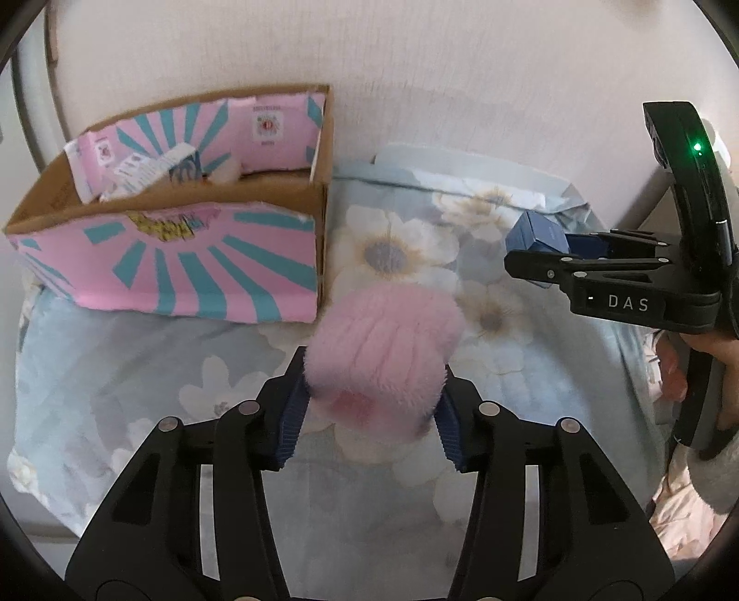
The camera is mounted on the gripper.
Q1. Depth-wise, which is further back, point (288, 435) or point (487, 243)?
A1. Point (487, 243)

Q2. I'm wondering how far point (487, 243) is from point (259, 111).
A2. Approximately 26.9 centimetres

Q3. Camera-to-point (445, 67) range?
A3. Approximately 20.5 centimetres

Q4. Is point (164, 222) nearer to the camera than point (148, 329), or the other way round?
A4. Point (164, 222)

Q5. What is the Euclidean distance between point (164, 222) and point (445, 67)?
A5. Approximately 28.2 centimetres

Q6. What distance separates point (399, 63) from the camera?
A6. Approximately 20.2 centimetres

